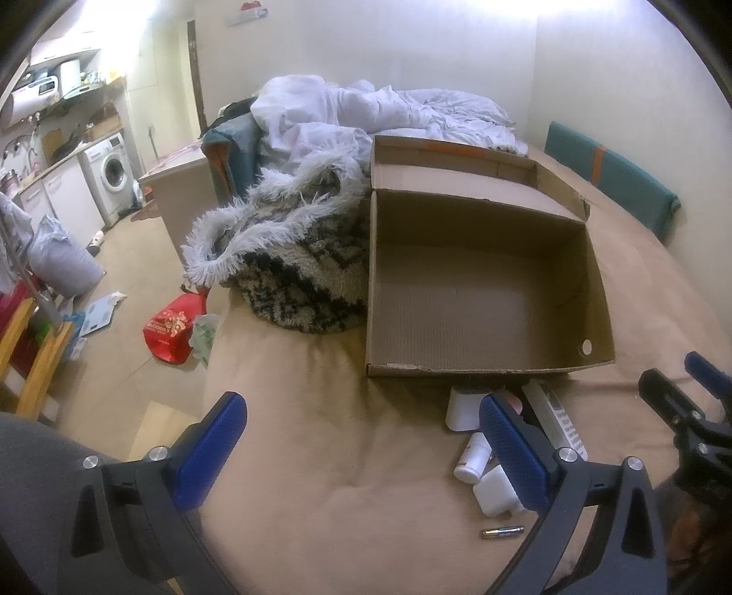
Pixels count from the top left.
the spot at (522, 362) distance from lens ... 30.9 cm
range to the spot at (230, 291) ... 41.1 cm
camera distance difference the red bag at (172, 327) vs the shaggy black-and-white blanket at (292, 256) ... 49.5 cm
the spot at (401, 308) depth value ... 34.1 cm
